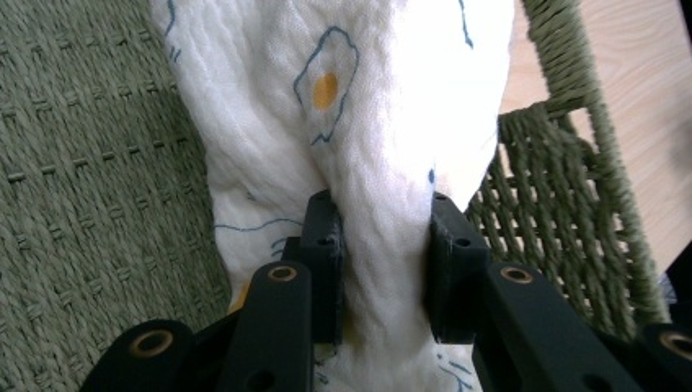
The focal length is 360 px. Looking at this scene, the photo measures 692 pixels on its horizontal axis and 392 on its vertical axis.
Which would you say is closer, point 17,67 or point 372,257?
point 372,257

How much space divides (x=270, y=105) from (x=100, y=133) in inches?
3.96

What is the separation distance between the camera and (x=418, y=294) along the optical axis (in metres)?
0.09

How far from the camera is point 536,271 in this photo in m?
0.07

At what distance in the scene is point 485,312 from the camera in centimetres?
7.4

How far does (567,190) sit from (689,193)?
0.46m

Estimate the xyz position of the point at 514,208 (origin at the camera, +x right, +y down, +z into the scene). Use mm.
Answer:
(87, 6, 182)

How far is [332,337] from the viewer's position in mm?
83

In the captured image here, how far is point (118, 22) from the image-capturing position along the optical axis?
0.523 feet

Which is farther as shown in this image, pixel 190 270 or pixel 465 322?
pixel 190 270

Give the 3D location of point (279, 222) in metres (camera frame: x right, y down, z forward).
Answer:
(-0.022, 0.009, 0.116)

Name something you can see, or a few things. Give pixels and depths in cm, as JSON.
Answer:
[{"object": "cloth", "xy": [384, 245], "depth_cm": 8.5}, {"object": "basket floor", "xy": [88, 182], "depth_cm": 14.9}]

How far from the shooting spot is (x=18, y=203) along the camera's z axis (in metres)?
0.14

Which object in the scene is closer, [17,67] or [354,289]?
[354,289]

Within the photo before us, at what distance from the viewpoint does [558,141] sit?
0.494 ft

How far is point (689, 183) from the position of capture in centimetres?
45.7

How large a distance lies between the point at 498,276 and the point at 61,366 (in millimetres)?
165

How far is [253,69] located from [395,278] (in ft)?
0.23
